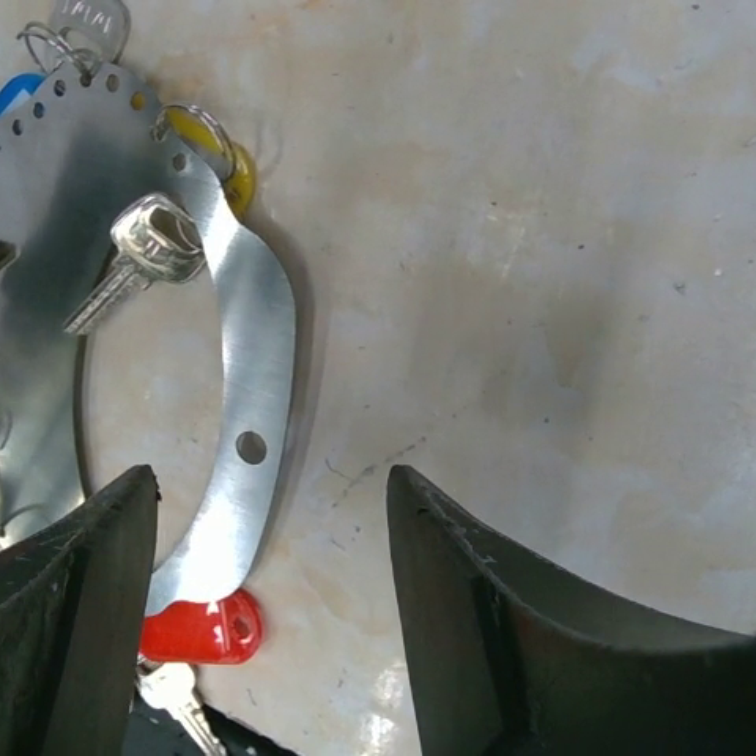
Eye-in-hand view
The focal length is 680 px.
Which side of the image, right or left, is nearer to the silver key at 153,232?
left
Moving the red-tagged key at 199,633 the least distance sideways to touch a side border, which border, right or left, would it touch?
left
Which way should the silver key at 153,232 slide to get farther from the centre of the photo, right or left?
left
